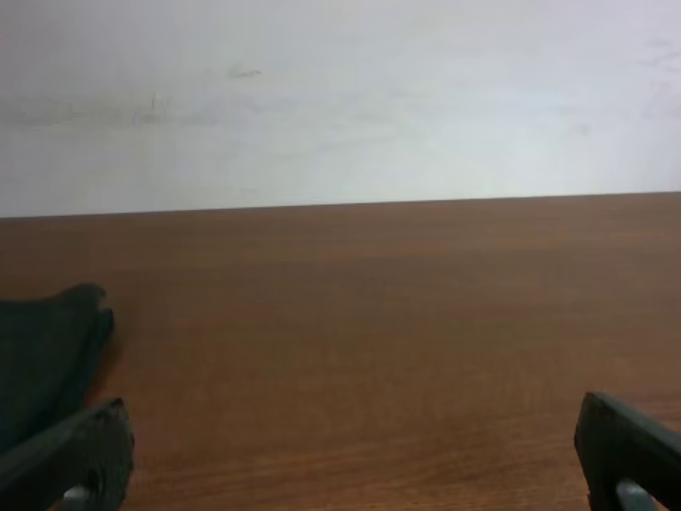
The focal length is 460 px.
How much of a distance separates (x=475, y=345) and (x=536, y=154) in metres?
0.364

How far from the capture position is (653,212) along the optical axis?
614 millimetres

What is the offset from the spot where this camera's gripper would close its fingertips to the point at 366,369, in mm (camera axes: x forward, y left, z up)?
(259, -18, -54)

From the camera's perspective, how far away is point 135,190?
59.2cm

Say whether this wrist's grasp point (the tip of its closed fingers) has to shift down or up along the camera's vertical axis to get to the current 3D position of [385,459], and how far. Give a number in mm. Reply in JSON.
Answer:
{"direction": "down", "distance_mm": 93}

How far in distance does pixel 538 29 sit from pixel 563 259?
0.283m

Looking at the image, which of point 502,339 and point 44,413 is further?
point 502,339

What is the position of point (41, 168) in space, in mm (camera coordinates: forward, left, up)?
(567, 361, 106)

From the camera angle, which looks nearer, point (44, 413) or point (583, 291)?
point (44, 413)

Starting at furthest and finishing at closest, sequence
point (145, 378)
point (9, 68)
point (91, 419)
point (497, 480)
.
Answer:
point (9, 68)
point (145, 378)
point (497, 480)
point (91, 419)

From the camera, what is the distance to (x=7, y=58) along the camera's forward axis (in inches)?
20.04

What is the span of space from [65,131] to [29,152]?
54 millimetres

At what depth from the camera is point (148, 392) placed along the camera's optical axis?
33.4 cm

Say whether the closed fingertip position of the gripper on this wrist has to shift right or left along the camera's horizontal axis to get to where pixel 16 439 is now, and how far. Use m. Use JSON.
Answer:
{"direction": "left", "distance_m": 0.187}

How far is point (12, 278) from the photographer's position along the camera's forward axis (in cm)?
46.7

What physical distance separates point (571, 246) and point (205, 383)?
427mm

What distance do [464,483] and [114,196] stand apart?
0.528 meters

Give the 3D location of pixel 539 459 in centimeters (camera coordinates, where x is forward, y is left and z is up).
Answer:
(28.2, -12.5, -12.8)

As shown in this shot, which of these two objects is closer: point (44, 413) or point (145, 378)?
point (44, 413)

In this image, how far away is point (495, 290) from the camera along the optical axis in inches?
17.67

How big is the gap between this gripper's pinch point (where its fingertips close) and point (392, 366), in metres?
0.268

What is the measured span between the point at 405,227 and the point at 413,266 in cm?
9.1

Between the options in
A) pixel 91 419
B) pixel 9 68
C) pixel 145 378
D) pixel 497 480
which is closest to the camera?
pixel 91 419

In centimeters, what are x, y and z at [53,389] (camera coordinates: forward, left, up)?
(30.3, 18.6, -8.7)

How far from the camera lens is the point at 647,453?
0.071 m

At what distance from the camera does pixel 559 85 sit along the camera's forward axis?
583 millimetres

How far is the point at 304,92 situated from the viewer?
1.824 feet
